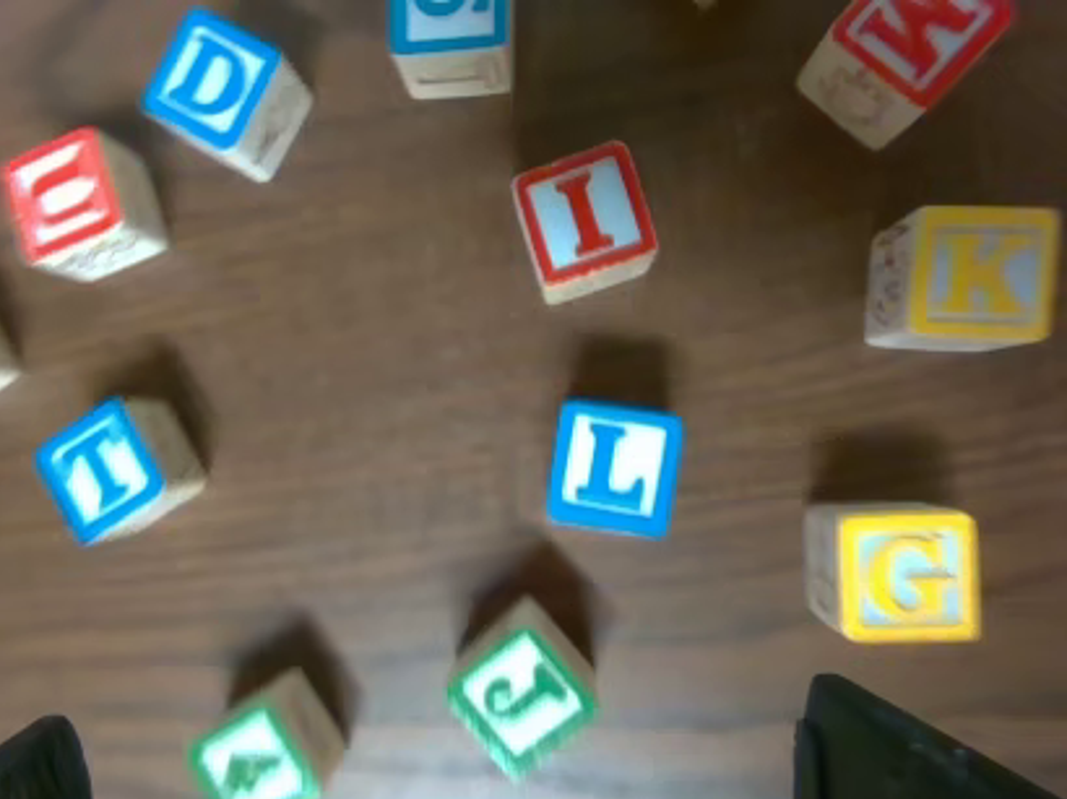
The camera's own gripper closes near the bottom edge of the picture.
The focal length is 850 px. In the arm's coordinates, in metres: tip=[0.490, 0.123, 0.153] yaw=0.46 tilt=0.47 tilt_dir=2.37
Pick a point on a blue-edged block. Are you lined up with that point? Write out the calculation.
Blue-edged block: pixel (620, 441)
Spot straight below the gripper: (509, 592)
Gap right in the picture ≈ 0.029 m
Gap up in the picture ≈ 0.043 m
Picture right, in the arm's axes = (cos(yaw), sin(yaw)) = (cos(0.46), sin(0.46)) = (0.896, 0.444)
Picture up, in the arm's axes = (-sin(yaw), cos(yaw)) = (-0.444, 0.896)
Move = gap right × picture right + gap up × picture up = 0.029 × (0.896, 0.444) + 0.043 × (-0.444, 0.896) = (0.007, 0.051) m
Goal = tip + move = (0.490, 0.123) + (0.007, 0.051) = (0.497, 0.174) m
Length of the move = √(0.007² + 0.051²) = 0.051 m
Lined up (within 0.02 m)? 0.051 ≥ 0.02, so no
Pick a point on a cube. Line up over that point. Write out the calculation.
Cube: pixel (227, 94)
Spot straight below the gripper: (509, 592)
Gap right in the picture ≈ -0.073 m
Gap up in the picture ≈ 0.134 m
Picture right, in the arm's axes = (cos(yaw), sin(yaw)) = (cos(0.46), sin(0.46)) = (0.896, 0.444)
Picture up, in the arm's axes = (-sin(yaw), cos(yaw)) = (-0.444, 0.896)
Move = gap right × picture right + gap up × picture up = -0.073 × (0.896, 0.444) + 0.134 × (-0.444, 0.896) = (-0.125, 0.088) m
Goal = tip + move = (0.490, 0.123) + (-0.125, 0.088) = (0.365, 0.211) m
Length of the move = √((-0.125)² + 0.088²) = 0.153 m
Already lined up (within 0.02 m)? 0.153 ≥ 0.02, so no
